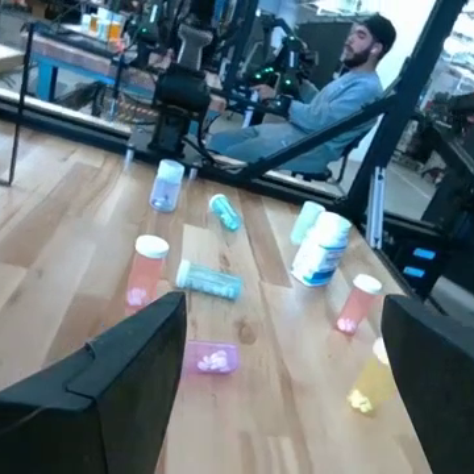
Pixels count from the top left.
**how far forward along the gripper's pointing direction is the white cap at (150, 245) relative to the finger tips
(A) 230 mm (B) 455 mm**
A

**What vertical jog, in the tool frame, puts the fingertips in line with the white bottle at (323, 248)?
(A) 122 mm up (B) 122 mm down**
B

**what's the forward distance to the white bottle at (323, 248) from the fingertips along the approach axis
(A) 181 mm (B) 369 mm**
B

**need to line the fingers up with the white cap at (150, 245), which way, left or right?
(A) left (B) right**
A

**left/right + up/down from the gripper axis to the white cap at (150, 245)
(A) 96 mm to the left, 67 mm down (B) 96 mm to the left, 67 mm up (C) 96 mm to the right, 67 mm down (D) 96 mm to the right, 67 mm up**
A

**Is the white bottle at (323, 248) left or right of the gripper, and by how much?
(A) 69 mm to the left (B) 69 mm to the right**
B

